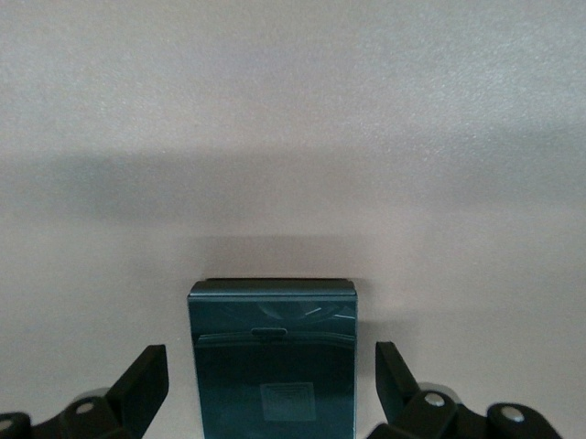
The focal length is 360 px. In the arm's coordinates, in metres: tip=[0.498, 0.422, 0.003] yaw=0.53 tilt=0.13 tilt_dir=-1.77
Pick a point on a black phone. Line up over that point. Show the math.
Black phone: pixel (272, 358)
Going straight down, the gripper lands at: (271, 349)
Error right in the picture ≈ 0.004 m
Error up in the picture ≈ 0.008 m, after correcting for the viewing angle (in raw pixels, the point is below the landing spot)
Picture right, in the arm's axes = (cos(yaw), sin(yaw)) = (cos(0.53), sin(0.53)) = (0.863, 0.506)
Picture up, in the arm's axes = (-sin(yaw), cos(yaw)) = (-0.506, 0.863)
Move = error right * picture right + error up * picture up = 0.004 * (0.863, 0.506) + 0.008 * (-0.506, 0.863) = (-0.001, 0.009) m
Goal = tip + move = (0.498, 0.422) + (-0.001, 0.009) = (0.497, 0.431) m
Distance to move = sqrt((-0.001)^2 + 0.009^2) = 0.009 m
Lined up before the move (within 0.02 m)? 0.009 < 0.02, so yes
